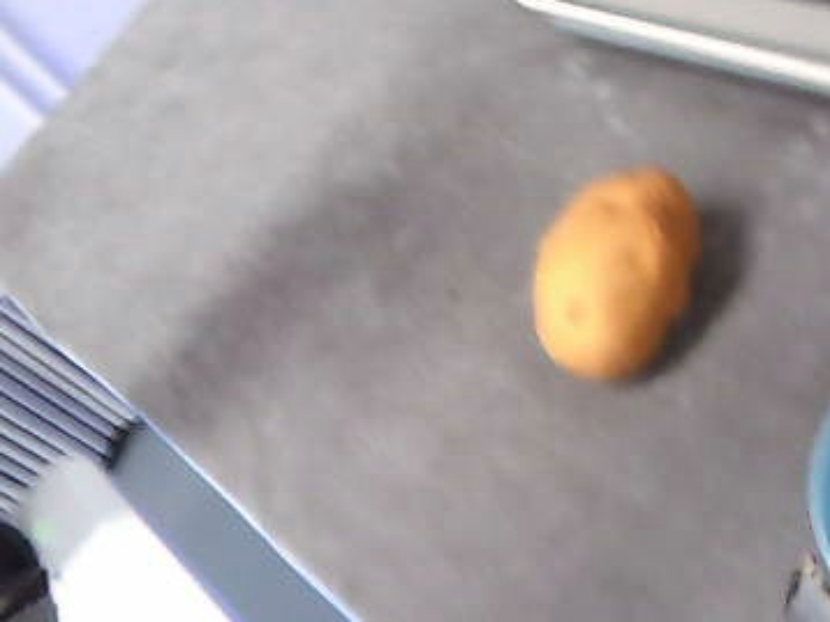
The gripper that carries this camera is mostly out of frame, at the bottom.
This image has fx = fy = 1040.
(1) Ignoring left-right and up-down, how far ahead of the fingers along the gripper's axis is the potato seen at 613,271? Answer in centimetres. Tell me briefly.
Solution: Estimated 29.9 cm.
(2) Sideways, where's the potato seen at 613,271 compared to the fingertips? Answer in centimetres. Tell me briefly.
Solution: For the potato seen at 613,271: 7.8 cm right.
